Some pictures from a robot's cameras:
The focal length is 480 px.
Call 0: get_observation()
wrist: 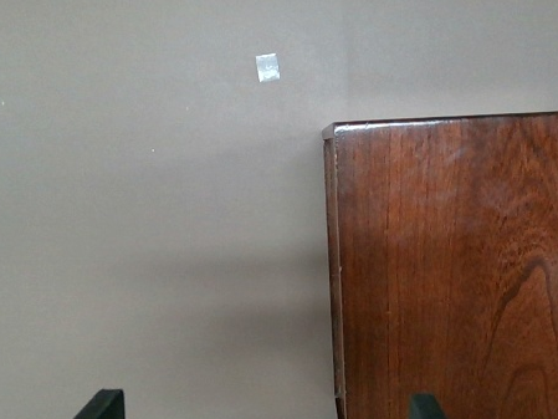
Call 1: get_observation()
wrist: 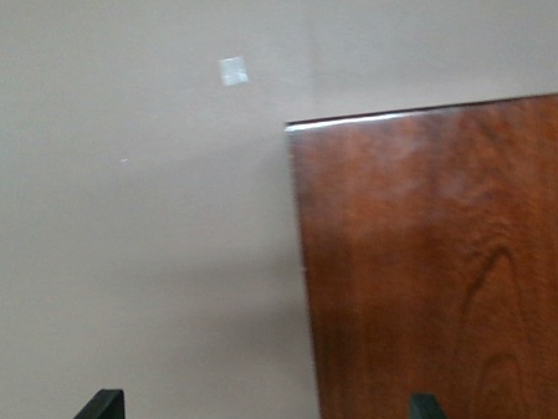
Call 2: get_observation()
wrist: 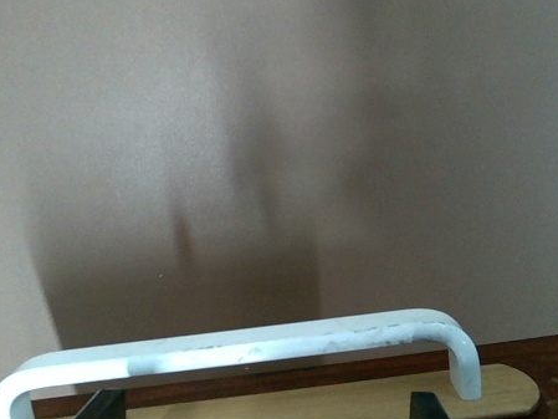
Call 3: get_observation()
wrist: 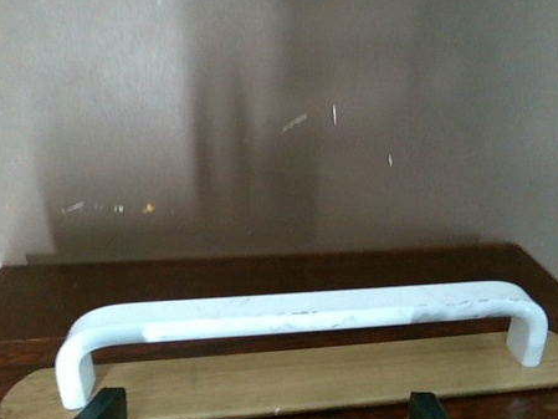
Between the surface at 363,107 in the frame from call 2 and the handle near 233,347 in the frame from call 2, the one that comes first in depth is the handle near 233,347 in the frame from call 2.
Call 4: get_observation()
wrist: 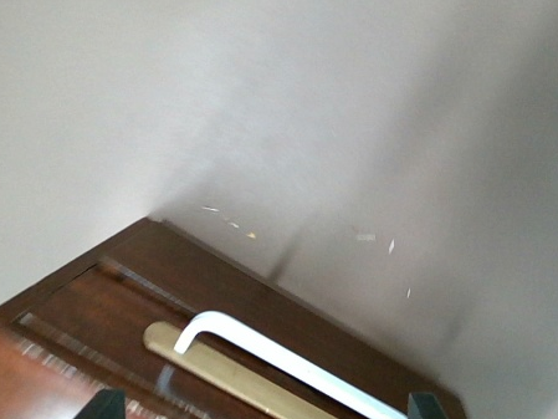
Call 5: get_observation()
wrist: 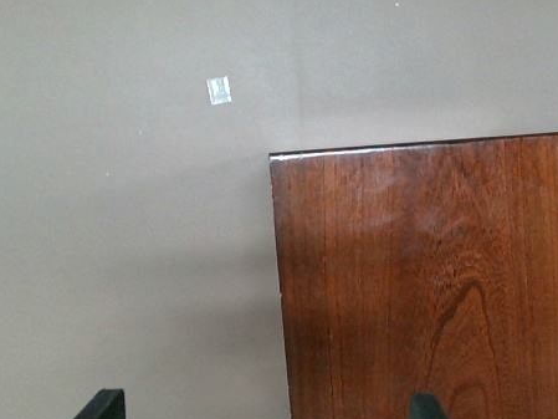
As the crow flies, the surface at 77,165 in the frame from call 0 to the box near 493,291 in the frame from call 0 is 480 mm.
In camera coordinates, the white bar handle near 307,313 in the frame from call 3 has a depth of 150 mm.
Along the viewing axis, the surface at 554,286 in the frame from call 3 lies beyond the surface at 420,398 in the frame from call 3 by 142 mm.
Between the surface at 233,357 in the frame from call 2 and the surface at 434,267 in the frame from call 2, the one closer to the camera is the surface at 233,357 in the frame from call 2.
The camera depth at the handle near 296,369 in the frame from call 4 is 281 mm.
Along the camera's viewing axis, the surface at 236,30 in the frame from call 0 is 561 mm out.
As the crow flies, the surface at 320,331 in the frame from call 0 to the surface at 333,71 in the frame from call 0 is 317 mm.
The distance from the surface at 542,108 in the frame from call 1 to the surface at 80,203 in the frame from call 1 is 504 mm.
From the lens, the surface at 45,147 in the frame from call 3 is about 277 mm away.
